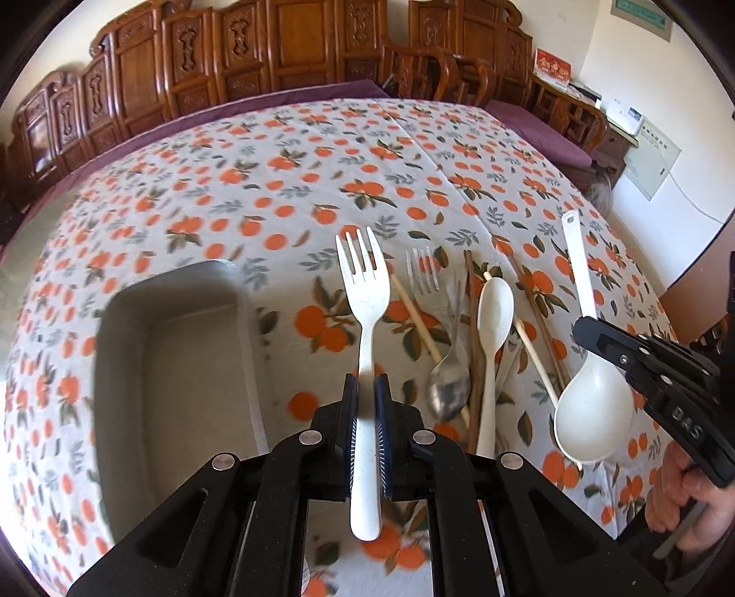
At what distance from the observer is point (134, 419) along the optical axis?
0.145 m

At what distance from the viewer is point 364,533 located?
0.333 ft

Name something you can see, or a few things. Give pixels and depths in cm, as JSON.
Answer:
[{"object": "metal fork", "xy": [423, 271], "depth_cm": 23.9}, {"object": "grey metal tray", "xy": [183, 367], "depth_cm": 17.9}, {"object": "small white spoon", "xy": [494, 316], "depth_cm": 21.5}, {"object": "white plastic fork", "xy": [362, 294], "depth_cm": 15.3}, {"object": "metal spoon", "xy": [450, 391], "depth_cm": 18.7}]

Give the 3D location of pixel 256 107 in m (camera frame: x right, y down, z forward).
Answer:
(-0.375, -0.695, 0.717)

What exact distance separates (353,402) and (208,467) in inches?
2.21

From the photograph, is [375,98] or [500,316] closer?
[500,316]

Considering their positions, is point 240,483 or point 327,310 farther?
point 327,310

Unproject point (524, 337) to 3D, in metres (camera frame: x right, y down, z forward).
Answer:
(0.130, 0.021, 0.208)

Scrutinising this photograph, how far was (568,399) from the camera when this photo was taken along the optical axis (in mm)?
137

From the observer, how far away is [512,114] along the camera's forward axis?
2.769 feet

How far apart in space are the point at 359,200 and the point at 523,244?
0.613 feet

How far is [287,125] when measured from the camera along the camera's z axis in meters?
0.393

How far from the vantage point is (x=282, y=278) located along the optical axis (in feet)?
0.746

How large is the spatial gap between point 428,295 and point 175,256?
9.74 inches

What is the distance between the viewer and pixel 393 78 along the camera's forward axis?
31.11 inches

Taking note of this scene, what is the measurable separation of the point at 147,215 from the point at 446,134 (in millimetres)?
481

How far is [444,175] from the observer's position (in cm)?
32.8

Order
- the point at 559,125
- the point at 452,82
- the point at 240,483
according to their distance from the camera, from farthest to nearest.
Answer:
the point at 559,125, the point at 452,82, the point at 240,483
